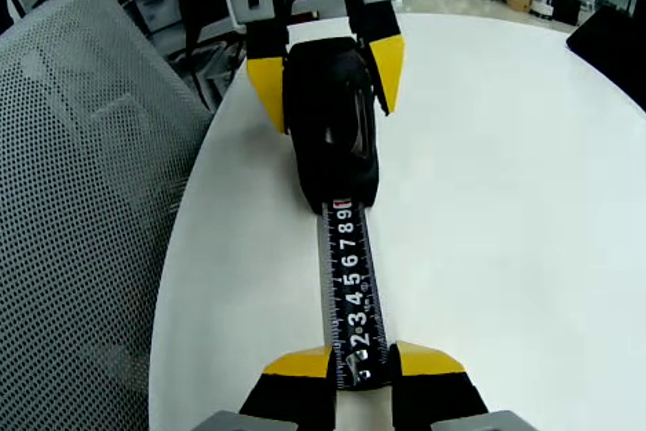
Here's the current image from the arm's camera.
gripper opening for the tape measure at <351, 288>: 2.3 centimetres
